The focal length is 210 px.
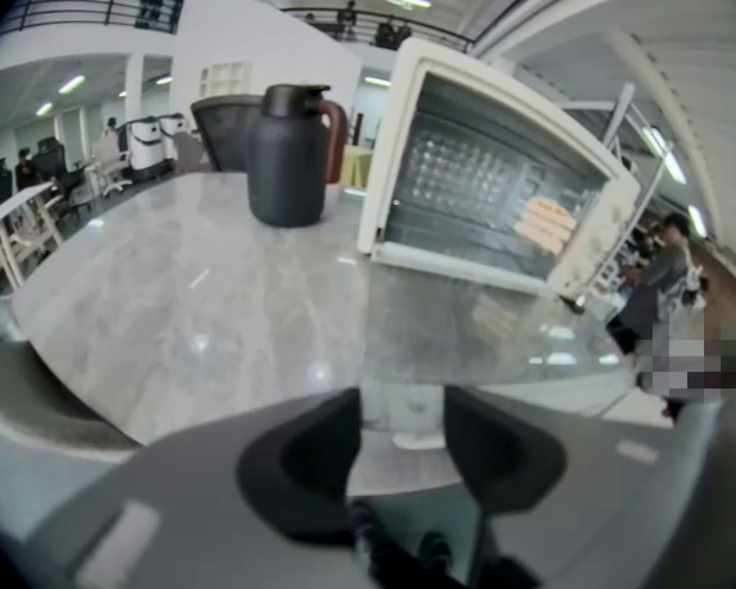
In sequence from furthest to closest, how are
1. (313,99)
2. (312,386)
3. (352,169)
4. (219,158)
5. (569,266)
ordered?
(352,169) > (219,158) > (569,266) > (313,99) > (312,386)

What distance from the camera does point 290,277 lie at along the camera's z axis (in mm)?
247

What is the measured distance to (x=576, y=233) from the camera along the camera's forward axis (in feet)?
0.761

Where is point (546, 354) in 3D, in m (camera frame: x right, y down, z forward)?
(0.228, 0.082, 0.210)

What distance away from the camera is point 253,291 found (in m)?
0.221

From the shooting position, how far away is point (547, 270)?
0.293 metres

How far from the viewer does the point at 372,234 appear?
26.0cm

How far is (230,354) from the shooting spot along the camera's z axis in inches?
6.44

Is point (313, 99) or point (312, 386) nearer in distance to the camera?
point (312, 386)

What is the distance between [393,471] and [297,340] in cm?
13.0

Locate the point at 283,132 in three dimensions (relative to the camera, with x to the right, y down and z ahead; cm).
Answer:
(-12.0, -21.3, 23.2)

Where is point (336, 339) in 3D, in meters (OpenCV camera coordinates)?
(-0.030, 0.041, 0.194)

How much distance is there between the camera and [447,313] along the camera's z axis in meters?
0.242

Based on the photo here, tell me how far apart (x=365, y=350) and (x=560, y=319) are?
339 mm

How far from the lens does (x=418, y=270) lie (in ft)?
0.986

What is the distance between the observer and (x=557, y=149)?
0.183m

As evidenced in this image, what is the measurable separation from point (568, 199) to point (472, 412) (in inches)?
16.10

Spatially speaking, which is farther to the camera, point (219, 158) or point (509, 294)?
point (219, 158)

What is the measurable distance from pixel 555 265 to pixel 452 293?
21.1 centimetres

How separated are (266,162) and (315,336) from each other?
24.8 cm

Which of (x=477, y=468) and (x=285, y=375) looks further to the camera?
(x=285, y=375)

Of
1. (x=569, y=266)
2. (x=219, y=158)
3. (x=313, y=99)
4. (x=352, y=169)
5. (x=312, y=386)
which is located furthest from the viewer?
(x=352, y=169)

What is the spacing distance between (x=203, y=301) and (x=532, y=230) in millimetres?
464
